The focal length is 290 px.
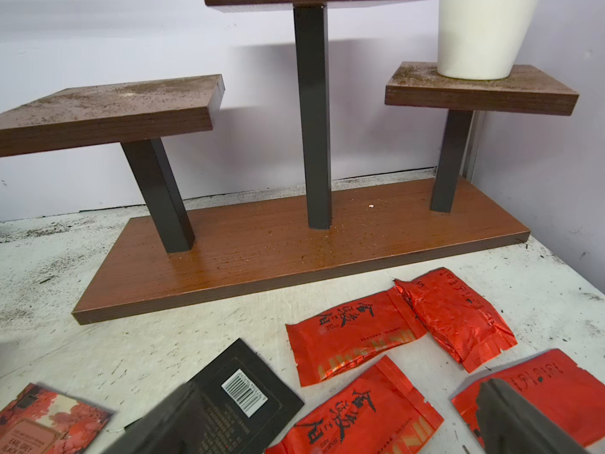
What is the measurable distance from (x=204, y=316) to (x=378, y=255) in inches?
7.03

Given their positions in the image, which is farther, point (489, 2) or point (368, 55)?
point (368, 55)

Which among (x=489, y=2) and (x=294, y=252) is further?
(x=294, y=252)

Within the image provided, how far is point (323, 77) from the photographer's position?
0.836 feet

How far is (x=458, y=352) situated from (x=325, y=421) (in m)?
0.107

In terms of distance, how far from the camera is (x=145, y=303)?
0.286m

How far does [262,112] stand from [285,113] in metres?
0.032

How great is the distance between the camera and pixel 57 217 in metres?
0.457

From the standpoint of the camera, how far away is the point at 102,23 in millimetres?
353

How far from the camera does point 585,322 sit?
0.224 meters

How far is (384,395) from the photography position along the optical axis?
19.1 centimetres

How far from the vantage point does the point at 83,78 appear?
37.7 cm

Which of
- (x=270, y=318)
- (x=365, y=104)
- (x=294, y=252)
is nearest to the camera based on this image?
(x=270, y=318)

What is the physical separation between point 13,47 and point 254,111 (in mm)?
256

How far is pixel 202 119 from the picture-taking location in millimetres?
211

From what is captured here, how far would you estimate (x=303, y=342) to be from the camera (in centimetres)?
23.5

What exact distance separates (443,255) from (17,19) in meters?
0.512

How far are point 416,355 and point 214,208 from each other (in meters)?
0.299

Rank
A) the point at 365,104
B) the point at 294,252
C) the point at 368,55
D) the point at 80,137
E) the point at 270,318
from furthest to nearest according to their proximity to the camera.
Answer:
the point at 365,104 → the point at 368,55 → the point at 294,252 → the point at 270,318 → the point at 80,137

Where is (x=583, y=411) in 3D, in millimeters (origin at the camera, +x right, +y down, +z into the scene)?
(183, 113, 166)

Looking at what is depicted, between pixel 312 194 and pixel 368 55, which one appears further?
pixel 368 55

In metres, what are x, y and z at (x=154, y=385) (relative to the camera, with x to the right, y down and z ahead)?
(-0.109, 0.111, 0.232)

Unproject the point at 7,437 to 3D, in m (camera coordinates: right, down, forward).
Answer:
(-0.188, 0.127, 0.211)
